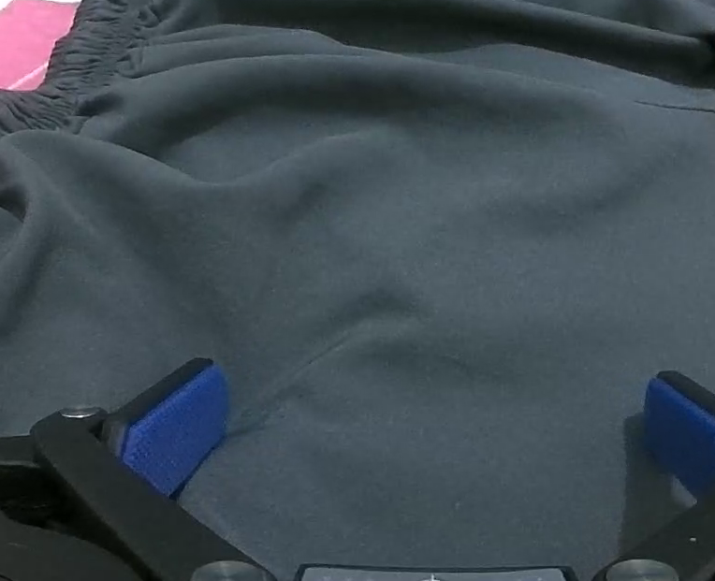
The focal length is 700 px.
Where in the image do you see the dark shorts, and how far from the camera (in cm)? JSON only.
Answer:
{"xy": [433, 178], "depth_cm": 19.4}

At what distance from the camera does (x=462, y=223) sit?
18.3 cm

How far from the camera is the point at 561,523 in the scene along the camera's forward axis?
0.432 feet

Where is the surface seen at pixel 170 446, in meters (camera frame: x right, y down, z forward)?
(-0.033, 0.028, 0.119)

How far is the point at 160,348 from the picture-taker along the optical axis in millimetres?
145

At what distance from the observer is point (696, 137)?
0.700ft

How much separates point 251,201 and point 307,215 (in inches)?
0.58

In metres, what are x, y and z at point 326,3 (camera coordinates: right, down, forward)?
(-0.014, -0.108, 0.251)

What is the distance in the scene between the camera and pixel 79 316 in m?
0.14

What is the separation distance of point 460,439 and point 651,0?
232 millimetres

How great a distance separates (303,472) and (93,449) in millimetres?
55

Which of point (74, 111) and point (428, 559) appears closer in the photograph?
point (428, 559)

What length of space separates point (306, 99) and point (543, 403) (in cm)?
11.3

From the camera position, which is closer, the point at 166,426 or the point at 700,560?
the point at 700,560

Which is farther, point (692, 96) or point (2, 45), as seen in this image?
point (2, 45)

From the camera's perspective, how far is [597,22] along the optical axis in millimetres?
260

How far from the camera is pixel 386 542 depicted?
12.8 centimetres

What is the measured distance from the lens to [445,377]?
0.499ft
